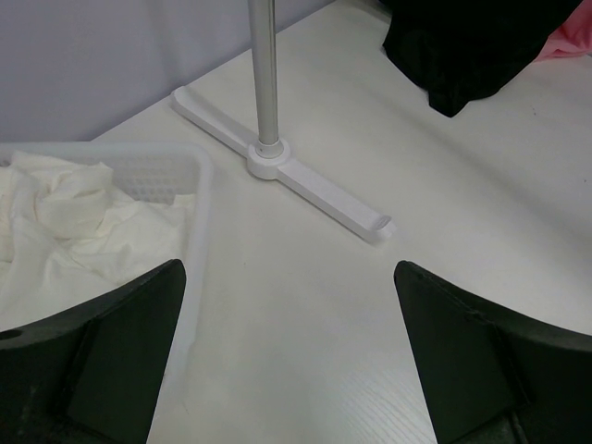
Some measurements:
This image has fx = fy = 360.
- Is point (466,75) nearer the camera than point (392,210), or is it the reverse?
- Point (392,210), I think.
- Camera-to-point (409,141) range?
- Somewhere near 496 mm.
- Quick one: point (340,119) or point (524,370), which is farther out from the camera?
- It's point (340,119).
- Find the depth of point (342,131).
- 509 mm, roughly.
